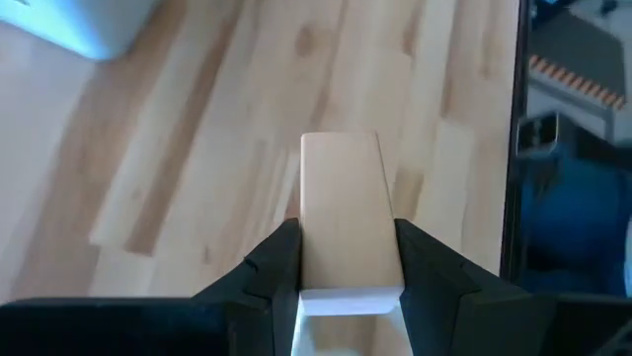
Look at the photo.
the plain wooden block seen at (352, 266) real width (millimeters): 28
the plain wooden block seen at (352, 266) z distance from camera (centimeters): 9.0
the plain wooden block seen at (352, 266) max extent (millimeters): 63
